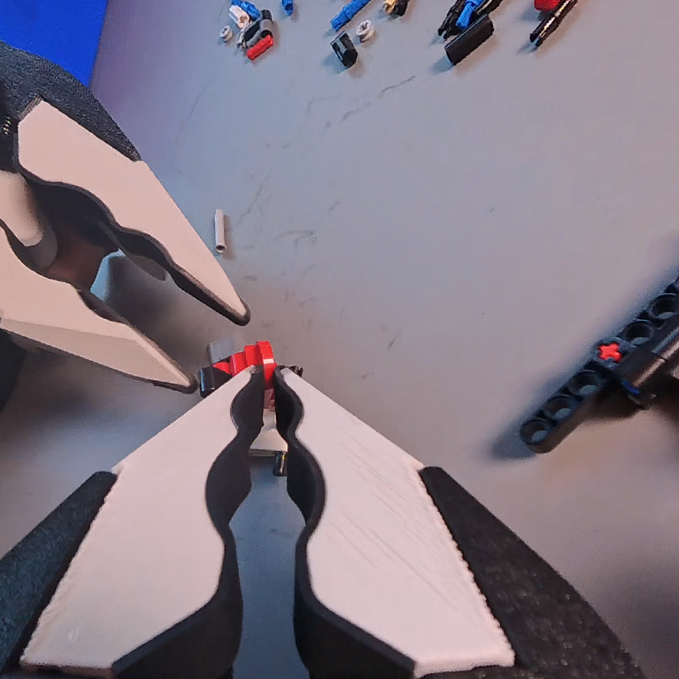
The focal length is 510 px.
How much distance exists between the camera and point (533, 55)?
204 mm

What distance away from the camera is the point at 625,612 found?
0.387 ft

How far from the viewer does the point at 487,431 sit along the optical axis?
0.497 feet

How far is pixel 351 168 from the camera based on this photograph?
0.742ft

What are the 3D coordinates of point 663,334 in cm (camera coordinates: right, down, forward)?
(7.1, 0.1, 12.7)

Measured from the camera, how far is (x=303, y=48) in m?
0.280

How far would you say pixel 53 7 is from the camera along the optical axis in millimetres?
393

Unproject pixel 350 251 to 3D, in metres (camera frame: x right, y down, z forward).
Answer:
(0.002, -0.031, 0.207)

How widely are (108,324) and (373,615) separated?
0.130m

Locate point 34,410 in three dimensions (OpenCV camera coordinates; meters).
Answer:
(-0.182, 0.043, 0.274)

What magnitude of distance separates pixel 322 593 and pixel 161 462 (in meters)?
0.041

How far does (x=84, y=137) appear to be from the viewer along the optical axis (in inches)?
6.98

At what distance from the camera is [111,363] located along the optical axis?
15.9 centimetres

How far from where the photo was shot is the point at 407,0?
0.817 feet
